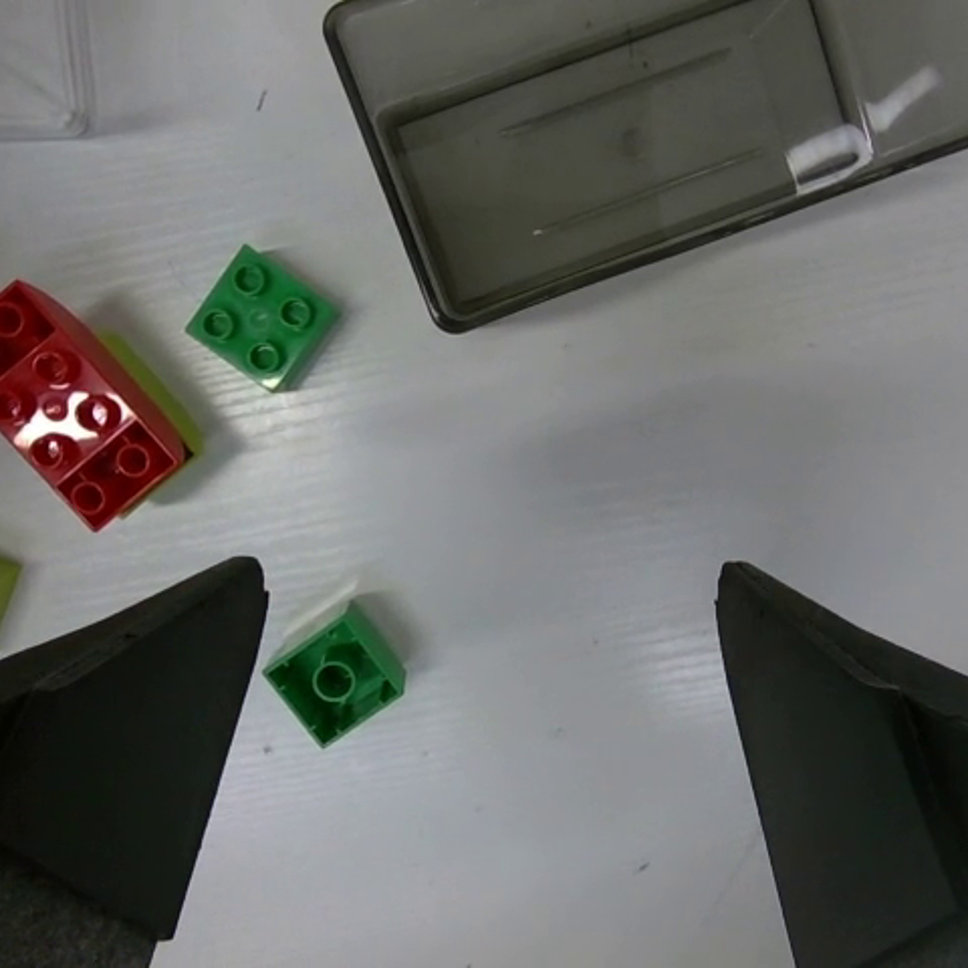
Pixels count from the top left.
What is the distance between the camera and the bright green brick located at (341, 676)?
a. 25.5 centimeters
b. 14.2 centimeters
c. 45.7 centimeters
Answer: a
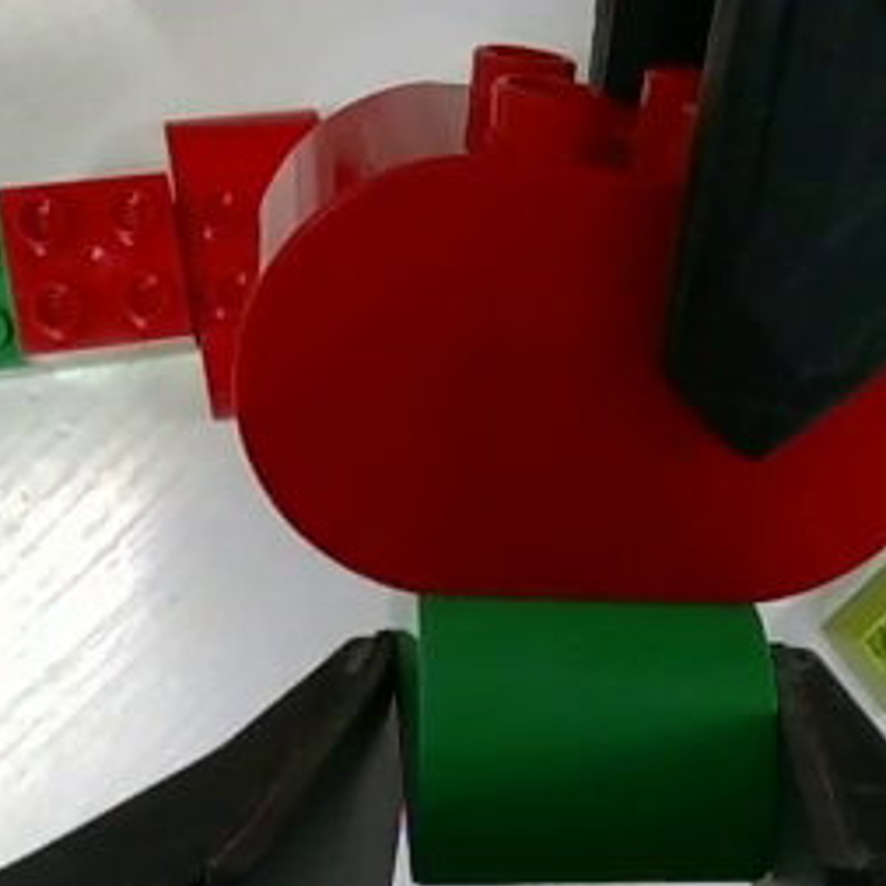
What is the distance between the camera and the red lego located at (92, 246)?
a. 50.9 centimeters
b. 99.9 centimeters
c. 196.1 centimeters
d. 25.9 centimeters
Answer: d
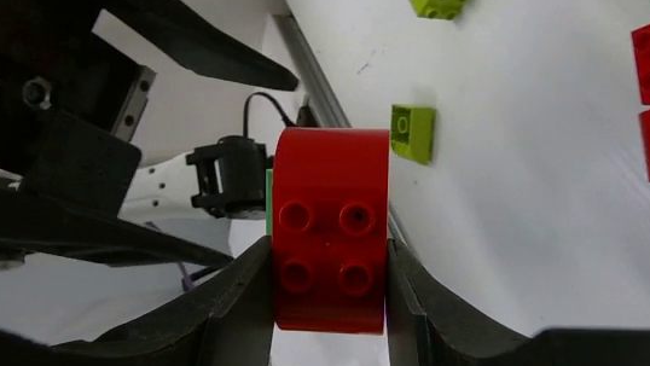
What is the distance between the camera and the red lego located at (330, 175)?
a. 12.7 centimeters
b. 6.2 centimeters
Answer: a
